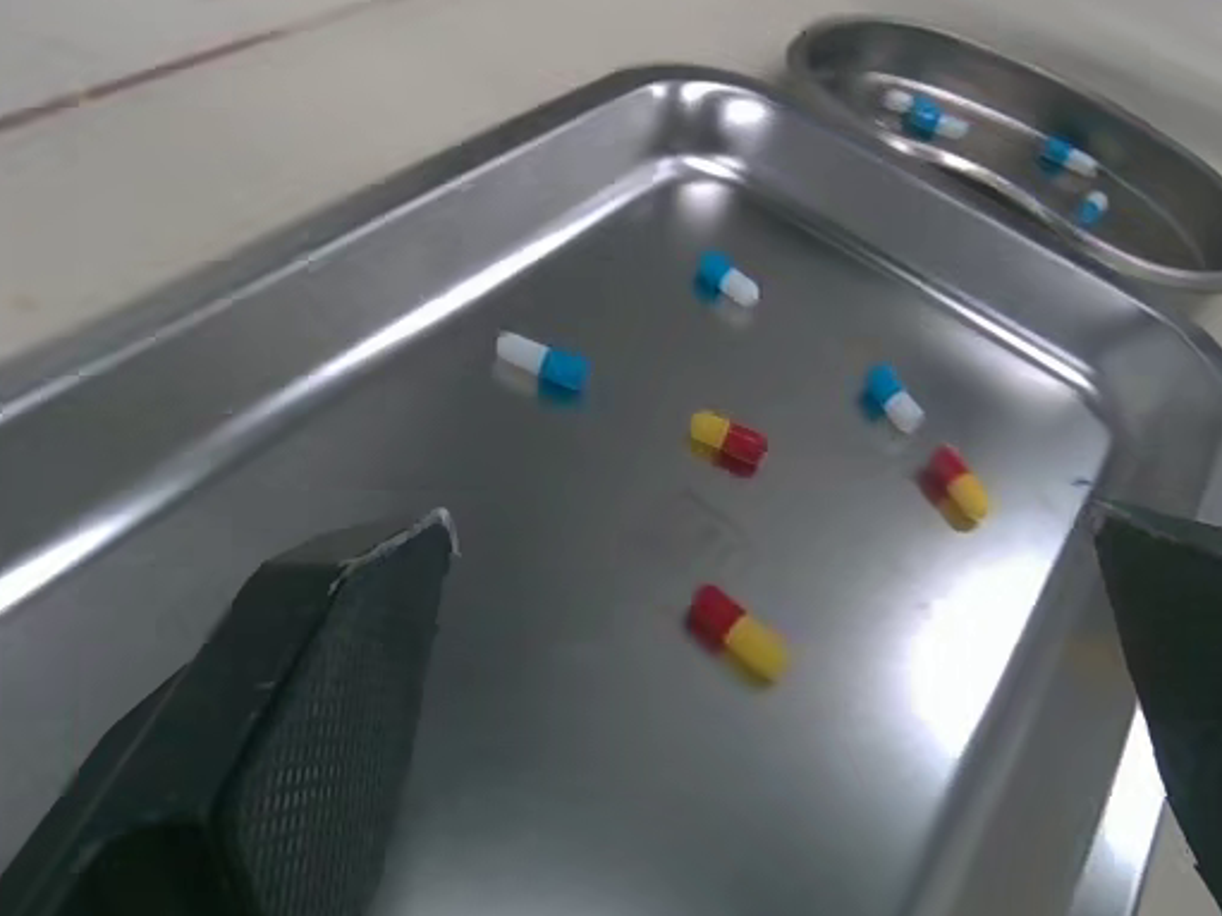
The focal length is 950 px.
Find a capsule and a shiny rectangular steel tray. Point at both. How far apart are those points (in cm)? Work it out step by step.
Capsule: pixel (735, 637), depth ~ 18.6 cm
Shiny rectangular steel tray: pixel (900, 835), depth ~ 16.8 cm
Gap across the image ~ 4.3 cm
Depth gap = 18.6 - 16.8 = 1.8 cm
Straight-line distance = sqrt(gap across the image**2 + depth gap**2) = sqrt(4.3**2 + 1.8**2) = 4.7 cm
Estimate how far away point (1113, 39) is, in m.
0.476
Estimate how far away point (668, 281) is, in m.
0.261
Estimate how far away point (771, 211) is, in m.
0.297
